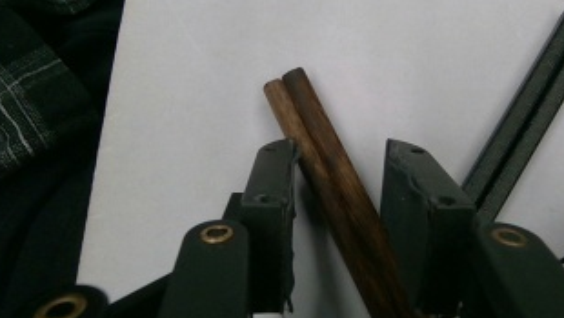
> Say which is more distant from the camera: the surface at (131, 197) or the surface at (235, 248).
The surface at (131, 197)
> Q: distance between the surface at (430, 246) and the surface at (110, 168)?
8.8 centimeters
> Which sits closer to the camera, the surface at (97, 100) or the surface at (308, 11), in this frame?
The surface at (308, 11)
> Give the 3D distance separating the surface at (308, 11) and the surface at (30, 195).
15.7 centimeters
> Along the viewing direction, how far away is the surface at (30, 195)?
19.2 centimeters
